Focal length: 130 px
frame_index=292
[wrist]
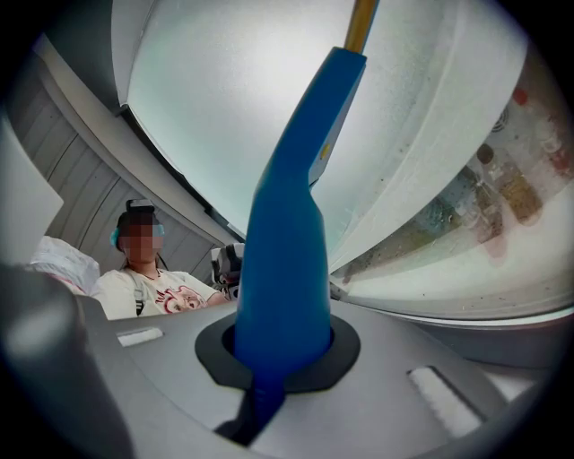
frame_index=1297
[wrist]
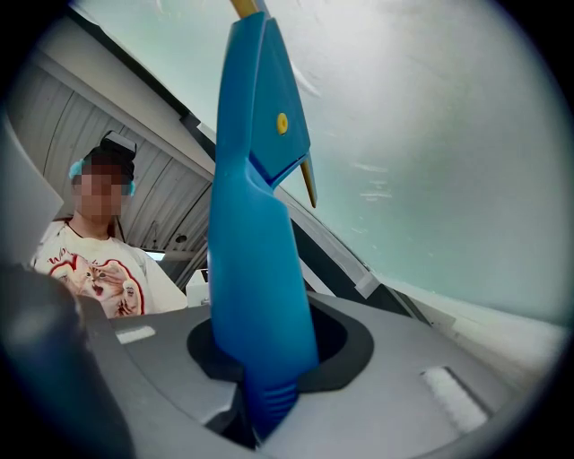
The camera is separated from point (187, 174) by 5.2 ft.
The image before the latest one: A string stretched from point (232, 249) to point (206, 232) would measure 7.8 ft.
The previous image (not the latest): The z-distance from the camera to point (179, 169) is 2.8 ft.
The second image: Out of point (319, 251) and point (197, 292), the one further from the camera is point (319, 251).
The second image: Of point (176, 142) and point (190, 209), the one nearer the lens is point (176, 142).
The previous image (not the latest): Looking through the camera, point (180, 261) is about 7.1 ft away.
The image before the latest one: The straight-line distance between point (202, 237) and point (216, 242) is 1.3 ft.
